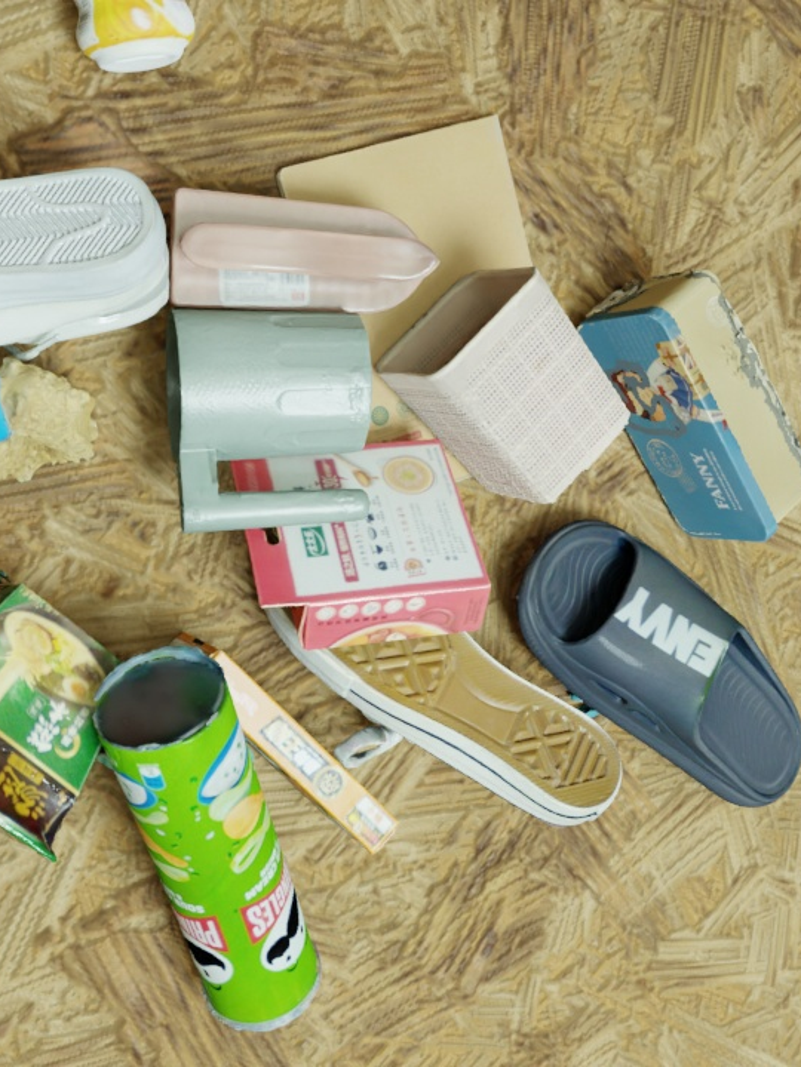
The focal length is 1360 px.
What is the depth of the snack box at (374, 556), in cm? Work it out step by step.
Edge pixels: (249, 559), (471, 532)
Real size across the view ~ 12.5 cm
Apparent size = sqrt((471 - 249)**2 + (559 - 532)**2) = 224 px
Depth = focal length * real size / apparent size = 1360 * 12.5 / 224 = 75.9 cm
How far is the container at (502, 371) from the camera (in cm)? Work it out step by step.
Edge pixels: (436, 301), (591, 465)
Real size across the view ~ 13.2 cm
Apparent size = sqrt((591 - 436)**2 + (465 - 301)**2) = 226 px
Depth = focal length * real size / apparent size = 1360 * 13.2 / 226 = 79.4 cm
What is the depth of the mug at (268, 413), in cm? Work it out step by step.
Edge pixels: (268, 310), (268, 527)
Real size across the view ~ 11.8 cm
Apparent size = 527 - 310 = 217 px
Depth = focal length * real size / apparent size = 1360 * 11.8 / 217 = 74.0 cm
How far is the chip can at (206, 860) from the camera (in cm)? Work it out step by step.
Edge pixels: (143, 653), (276, 1028)
Real size across the view ~ 21.4 cm
Apparent size = sqrt((276 - 143)**2 + (1028 - 653)**2) = 398 px
Depth = focal length * real size / apparent size = 1360 * 21.4 / 398 = 73.1 cm
